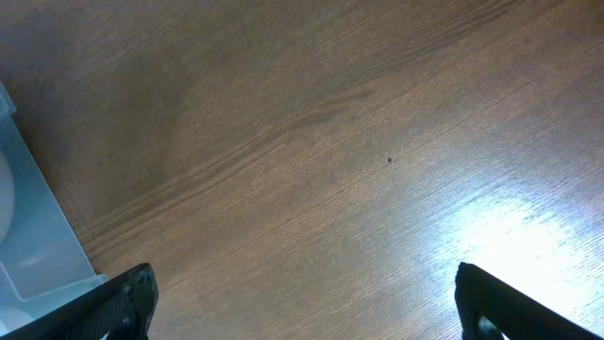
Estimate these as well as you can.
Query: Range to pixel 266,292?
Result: That's 12.8 in.
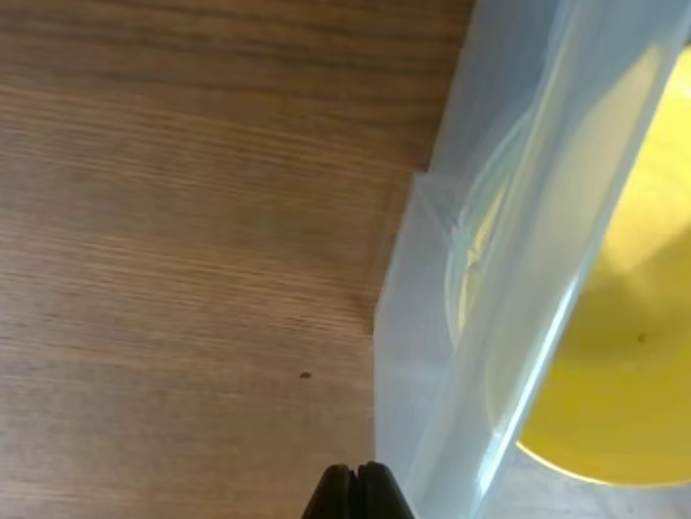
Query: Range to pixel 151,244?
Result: That's 8.5 in.
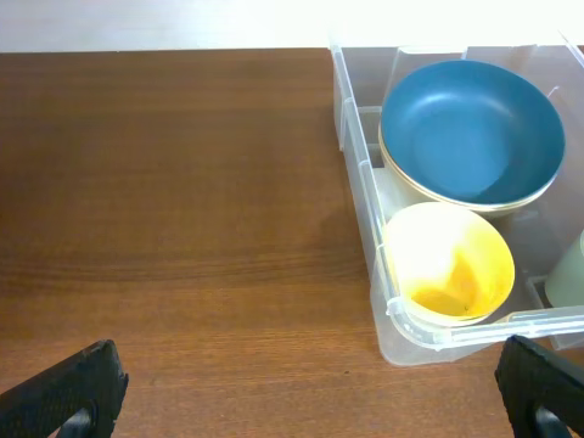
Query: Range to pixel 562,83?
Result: That's 17.2 in.
